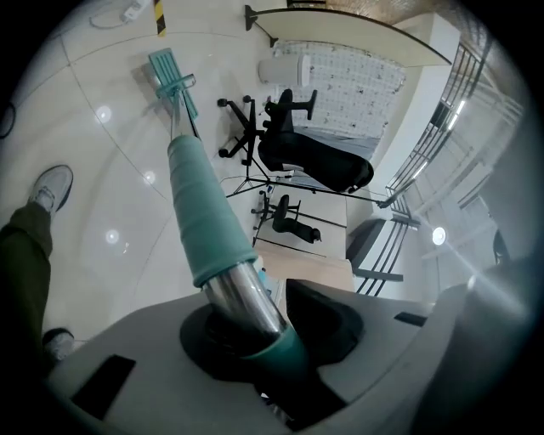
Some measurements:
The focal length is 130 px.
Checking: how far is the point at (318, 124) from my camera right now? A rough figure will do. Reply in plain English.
The point at (318, 124) lies at roughly 6 ft from the camera.
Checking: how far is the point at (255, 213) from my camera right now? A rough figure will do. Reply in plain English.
The point at (255, 213) has a depth from the camera of 6 ft.
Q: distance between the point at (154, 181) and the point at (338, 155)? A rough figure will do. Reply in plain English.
distance from the point at (154, 181) to the point at (338, 155) is roughly 3 ft
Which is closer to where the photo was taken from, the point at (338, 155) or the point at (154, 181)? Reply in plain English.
Of the point at (338, 155) and the point at (154, 181), the camera is closer to the point at (154, 181).
